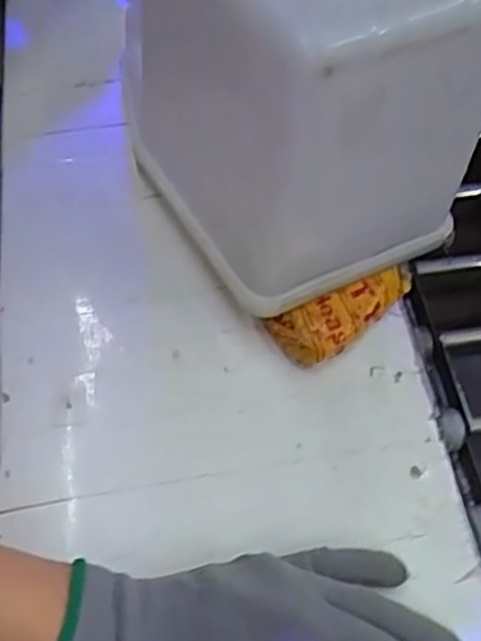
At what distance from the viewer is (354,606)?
1.057 ft

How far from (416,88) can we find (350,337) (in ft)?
0.465

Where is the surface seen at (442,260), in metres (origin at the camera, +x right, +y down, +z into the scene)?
(0.137, -0.041, 0.512)

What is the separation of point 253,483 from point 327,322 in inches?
3.80

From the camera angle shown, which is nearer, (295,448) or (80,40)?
(295,448)

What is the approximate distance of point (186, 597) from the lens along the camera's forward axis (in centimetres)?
31.2

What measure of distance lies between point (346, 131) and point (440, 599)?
0.222 metres

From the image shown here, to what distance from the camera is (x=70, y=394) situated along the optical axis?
1.301 ft

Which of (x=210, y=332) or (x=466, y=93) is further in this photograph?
(x=210, y=332)

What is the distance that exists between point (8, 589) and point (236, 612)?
91 millimetres

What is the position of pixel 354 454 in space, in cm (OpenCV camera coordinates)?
(5.9, 6.9, 39.1)

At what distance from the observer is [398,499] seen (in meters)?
0.381

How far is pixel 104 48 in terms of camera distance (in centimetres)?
53.1

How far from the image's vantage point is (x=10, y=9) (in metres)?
0.567

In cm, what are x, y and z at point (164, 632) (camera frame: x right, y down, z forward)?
(-3.0, 12.4, 29.9)

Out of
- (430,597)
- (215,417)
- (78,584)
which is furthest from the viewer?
(215,417)

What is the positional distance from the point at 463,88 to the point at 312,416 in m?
0.180

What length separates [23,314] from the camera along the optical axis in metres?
0.423

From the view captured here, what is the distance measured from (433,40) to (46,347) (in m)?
0.248

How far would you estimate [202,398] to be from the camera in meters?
0.404

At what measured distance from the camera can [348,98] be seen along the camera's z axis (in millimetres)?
311

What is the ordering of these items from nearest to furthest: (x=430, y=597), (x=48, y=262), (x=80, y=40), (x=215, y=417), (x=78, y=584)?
(x=78, y=584), (x=430, y=597), (x=215, y=417), (x=48, y=262), (x=80, y=40)
